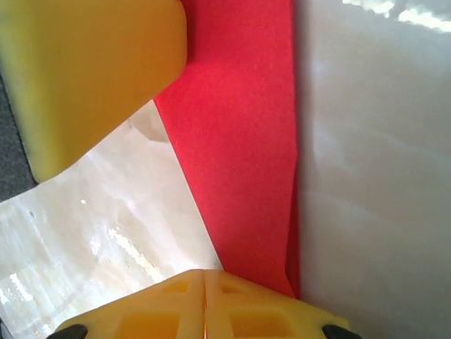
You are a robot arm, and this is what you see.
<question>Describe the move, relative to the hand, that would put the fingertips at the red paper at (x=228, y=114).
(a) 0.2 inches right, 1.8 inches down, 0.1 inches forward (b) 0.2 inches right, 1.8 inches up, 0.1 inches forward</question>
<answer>b</answer>
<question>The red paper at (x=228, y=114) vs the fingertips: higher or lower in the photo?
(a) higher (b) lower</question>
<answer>a</answer>
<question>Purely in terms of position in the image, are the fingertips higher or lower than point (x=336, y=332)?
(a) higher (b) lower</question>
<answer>a</answer>
